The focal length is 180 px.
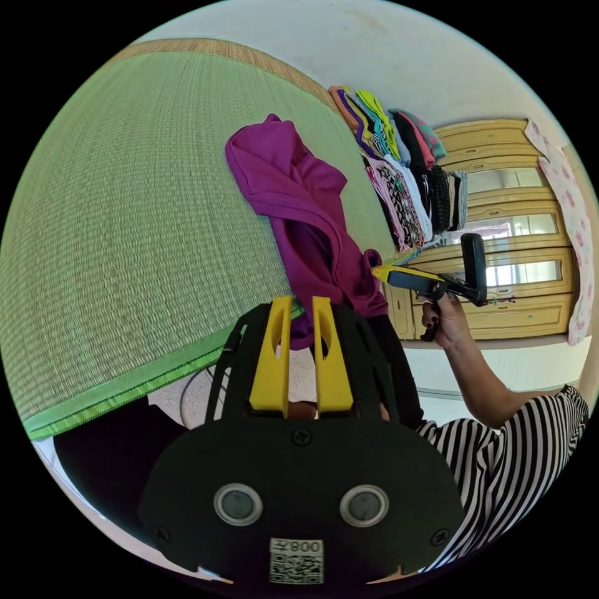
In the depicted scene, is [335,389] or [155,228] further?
[155,228]

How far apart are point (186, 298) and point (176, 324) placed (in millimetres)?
29

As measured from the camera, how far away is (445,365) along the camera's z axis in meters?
1.43

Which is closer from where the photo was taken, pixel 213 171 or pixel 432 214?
pixel 213 171

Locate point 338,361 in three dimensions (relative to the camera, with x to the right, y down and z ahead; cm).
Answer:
(1.7, 2.6, 7.8)

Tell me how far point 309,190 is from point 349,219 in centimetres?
15.9

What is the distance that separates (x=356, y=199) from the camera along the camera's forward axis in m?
0.48

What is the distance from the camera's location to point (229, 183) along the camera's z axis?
206mm

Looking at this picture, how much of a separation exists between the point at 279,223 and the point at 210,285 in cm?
12.5

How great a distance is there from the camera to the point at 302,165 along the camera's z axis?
287mm

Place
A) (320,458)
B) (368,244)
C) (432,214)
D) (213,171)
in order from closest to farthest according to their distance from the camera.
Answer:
(320,458) < (213,171) < (368,244) < (432,214)

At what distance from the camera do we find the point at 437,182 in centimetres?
79.2

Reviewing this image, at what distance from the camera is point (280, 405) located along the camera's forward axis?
0.203 ft

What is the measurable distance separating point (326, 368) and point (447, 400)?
8.296ft

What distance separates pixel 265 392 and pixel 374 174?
882 mm

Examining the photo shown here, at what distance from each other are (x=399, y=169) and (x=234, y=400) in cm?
90.4

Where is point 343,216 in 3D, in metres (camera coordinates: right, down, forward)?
(0.098, -0.213, 0.387)

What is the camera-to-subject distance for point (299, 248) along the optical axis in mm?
247

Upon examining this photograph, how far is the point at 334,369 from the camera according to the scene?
0.07m

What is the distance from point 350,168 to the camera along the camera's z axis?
502 millimetres

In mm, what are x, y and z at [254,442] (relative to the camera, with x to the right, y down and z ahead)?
(-15, 44, 45)

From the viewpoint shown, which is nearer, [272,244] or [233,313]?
[233,313]

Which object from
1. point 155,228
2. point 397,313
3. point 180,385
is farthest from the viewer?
point 397,313
